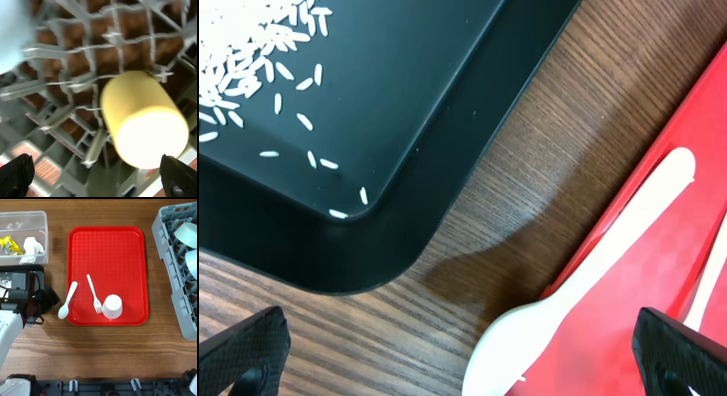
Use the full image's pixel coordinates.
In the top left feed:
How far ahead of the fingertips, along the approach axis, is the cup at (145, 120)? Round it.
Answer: 4 centimeters
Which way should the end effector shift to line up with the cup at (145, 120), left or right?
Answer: right
